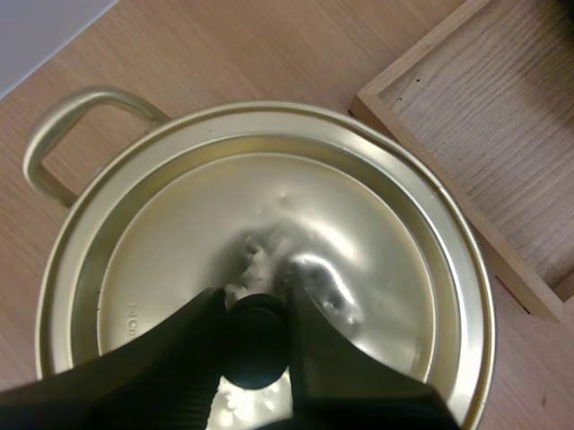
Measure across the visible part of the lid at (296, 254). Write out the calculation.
Physical size ~ 16.3 cm
Opposite edges: (64, 226), (486, 277)
Size in pixels = sqrt((486 - 64)**2 + (277 - 226)**2) = 425 px
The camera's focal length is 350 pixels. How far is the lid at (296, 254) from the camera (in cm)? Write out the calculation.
Depth = focal length * physical size / size in pixels = 350 * 16.3 / 425 = 13.4 cm
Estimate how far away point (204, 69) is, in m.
0.215
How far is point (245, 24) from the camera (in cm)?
21.6
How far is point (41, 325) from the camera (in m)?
0.133
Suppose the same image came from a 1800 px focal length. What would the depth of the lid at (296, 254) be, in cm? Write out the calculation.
Depth = focal length * physical size / size in pixels = 1800 * 16.3 / 425 = 69.0 cm
